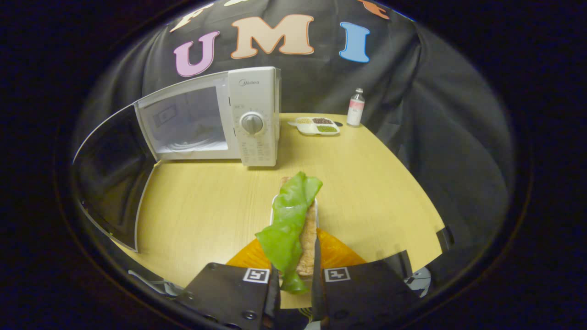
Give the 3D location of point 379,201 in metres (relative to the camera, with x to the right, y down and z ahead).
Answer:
(0.210, 0.094, 0.307)

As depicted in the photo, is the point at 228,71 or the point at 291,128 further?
the point at 291,128

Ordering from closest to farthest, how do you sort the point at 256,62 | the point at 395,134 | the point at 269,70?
the point at 269,70
the point at 256,62
the point at 395,134

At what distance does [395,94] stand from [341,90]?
0.37m

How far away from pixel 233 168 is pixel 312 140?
0.28 metres

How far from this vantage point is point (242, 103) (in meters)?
0.25

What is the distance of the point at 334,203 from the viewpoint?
30.4 cm

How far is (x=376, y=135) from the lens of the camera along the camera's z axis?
2.849 feet

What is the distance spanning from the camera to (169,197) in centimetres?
27.9

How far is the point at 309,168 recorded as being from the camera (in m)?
0.39

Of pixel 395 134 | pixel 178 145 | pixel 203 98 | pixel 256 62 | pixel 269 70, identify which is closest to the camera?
pixel 269 70

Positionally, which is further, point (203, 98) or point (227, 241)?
point (203, 98)

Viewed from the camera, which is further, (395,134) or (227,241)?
(395,134)

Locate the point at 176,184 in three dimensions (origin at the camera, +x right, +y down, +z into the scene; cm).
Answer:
(-33.2, 5.2, 31.5)

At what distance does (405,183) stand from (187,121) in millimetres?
672

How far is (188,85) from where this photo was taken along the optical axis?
21.5 cm

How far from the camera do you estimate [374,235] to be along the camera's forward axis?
0.783 feet

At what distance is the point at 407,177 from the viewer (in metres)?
0.38

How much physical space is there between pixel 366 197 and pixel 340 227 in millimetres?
115

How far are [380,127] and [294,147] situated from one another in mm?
705

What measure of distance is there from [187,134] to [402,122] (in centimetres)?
111.7

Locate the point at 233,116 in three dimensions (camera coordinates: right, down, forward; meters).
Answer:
(-0.124, -0.120, 0.267)

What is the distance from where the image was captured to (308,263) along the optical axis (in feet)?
0.29
